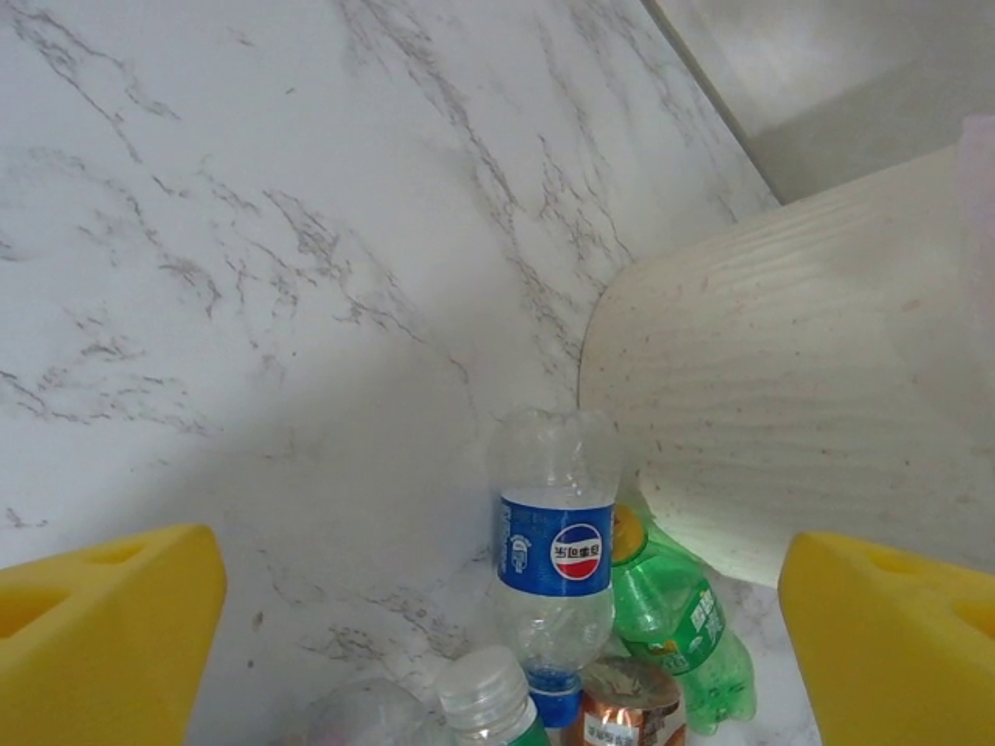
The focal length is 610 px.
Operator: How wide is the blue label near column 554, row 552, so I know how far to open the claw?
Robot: 5.5 cm
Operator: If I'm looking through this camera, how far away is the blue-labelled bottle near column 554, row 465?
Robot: 29.0 cm
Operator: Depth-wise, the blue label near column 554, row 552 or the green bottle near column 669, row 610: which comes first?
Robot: the blue label
